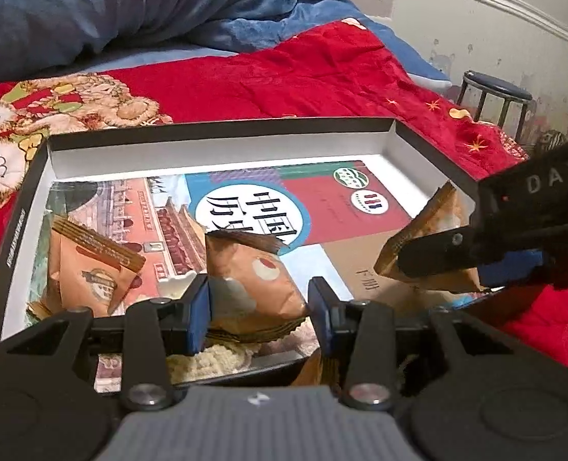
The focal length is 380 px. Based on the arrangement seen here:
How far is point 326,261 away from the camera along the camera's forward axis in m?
0.236

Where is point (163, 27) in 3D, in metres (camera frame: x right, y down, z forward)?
(-0.229, -0.387, 0.631)

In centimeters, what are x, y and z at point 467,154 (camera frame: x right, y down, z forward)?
(22.4, -8.8, 41.8)

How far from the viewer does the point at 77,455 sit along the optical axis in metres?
0.043

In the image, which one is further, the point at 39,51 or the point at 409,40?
the point at 409,40

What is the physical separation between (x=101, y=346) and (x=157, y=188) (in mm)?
196

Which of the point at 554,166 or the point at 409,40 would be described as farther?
the point at 409,40

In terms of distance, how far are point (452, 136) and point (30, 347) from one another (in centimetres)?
50.8

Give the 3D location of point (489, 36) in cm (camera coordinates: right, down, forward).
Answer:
(94.6, -84.3, 137.2)

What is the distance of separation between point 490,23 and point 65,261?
1.820 meters

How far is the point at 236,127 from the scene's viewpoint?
0.996 feet

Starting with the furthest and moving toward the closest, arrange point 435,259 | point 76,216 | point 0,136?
1. point 0,136
2. point 76,216
3. point 435,259

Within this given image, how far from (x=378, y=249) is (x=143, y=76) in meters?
0.416

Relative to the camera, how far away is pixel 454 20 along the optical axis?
50.38 inches

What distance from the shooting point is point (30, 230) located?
0.199m

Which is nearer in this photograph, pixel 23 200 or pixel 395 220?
pixel 23 200

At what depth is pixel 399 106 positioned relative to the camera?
0.488m

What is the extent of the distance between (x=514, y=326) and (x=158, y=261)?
9.01 inches

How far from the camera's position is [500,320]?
20.5 cm

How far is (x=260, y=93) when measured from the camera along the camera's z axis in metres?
0.468

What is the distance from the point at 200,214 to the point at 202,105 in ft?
0.737

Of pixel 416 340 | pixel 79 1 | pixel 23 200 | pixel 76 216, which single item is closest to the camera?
pixel 416 340

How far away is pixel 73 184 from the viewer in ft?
0.829
